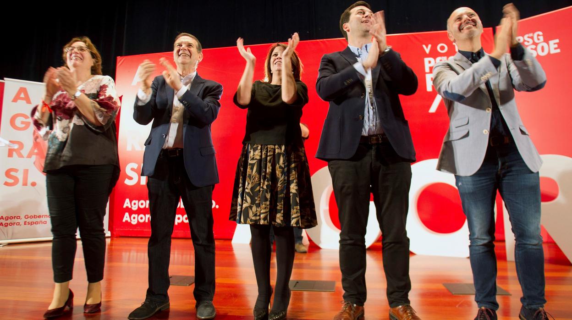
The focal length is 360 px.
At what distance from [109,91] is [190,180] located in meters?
0.76

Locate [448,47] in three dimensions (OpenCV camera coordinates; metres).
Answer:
(1.90, -1.31, 4.19)

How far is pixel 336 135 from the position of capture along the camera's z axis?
1.84m

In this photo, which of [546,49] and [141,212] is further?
[141,212]

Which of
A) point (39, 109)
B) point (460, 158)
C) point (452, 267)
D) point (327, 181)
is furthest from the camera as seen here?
point (327, 181)

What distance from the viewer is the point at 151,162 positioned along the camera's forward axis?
1.96 m

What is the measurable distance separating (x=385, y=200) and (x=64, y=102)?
187cm

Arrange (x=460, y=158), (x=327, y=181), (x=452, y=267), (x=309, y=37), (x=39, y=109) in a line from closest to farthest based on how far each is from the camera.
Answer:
(x=460, y=158) < (x=39, y=109) < (x=452, y=267) < (x=327, y=181) < (x=309, y=37)

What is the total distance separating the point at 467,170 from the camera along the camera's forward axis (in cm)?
171

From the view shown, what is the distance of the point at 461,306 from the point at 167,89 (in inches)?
83.7

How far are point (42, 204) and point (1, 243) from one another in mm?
591

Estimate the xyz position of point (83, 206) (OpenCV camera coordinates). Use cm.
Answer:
(-113, 26, 200)

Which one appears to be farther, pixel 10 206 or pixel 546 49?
pixel 10 206

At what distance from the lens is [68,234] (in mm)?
2002

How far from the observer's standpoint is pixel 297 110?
6.57 feet

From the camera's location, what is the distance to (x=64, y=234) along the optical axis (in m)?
1.99

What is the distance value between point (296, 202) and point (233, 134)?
9.68ft

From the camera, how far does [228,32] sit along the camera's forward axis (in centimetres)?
541

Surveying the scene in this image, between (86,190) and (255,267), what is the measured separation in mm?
1038

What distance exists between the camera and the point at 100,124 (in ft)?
6.81

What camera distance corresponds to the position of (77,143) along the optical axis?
6.57ft

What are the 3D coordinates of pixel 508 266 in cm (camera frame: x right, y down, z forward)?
(191, 91, 308)
